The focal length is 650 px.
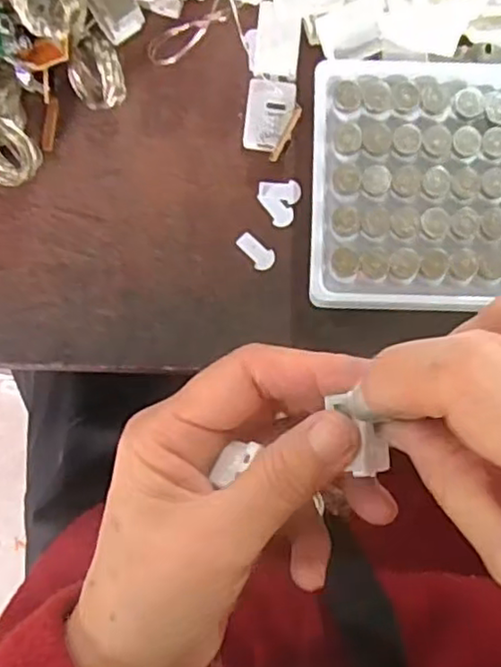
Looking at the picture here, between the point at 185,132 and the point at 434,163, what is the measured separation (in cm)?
10.5

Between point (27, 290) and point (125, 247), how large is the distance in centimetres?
4.5

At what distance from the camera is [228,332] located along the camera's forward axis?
0.907 feet

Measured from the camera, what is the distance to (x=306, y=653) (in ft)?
1.00

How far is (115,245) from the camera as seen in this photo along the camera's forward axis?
0.29m

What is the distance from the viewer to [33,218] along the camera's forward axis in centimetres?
28.8

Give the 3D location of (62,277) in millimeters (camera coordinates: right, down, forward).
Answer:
(-78, -21, 286)

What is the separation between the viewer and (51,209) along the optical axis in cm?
28.9

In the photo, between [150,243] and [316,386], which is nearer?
[316,386]

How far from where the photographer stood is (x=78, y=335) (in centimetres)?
27.6

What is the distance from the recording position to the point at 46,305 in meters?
0.28

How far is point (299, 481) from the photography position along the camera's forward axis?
0.632 feet

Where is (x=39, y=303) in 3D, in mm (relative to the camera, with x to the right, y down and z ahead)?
(-88, -11, 285)

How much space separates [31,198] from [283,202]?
10.5 centimetres

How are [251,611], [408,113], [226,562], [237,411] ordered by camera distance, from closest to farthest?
[226,562] < [237,411] < [408,113] < [251,611]

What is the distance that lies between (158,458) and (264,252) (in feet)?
0.37

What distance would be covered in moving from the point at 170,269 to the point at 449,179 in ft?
0.39

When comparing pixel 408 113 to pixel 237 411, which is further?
pixel 408 113

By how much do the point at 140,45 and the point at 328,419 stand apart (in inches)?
7.52

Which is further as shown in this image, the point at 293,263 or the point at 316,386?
the point at 293,263

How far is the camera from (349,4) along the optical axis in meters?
0.28

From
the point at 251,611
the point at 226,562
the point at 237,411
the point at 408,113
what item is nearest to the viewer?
the point at 226,562

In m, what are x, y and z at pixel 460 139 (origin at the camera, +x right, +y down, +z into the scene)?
(0.084, -0.075, 0.266)
